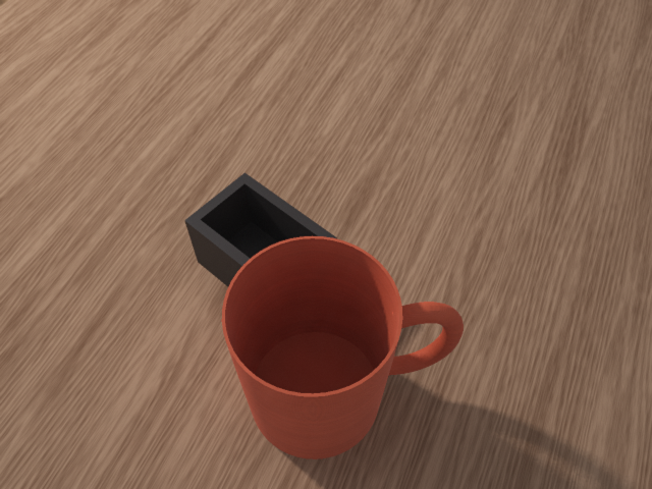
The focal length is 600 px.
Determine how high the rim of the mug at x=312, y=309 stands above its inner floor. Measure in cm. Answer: 9.3cm
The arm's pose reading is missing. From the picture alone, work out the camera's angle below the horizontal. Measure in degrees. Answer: 55 degrees
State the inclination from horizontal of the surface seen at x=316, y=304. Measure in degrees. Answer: 89 degrees
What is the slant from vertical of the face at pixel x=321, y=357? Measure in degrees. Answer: 90 degrees
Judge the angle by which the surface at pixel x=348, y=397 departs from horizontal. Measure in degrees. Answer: 89 degrees
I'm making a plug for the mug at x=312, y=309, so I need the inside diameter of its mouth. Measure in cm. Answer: 7.5cm
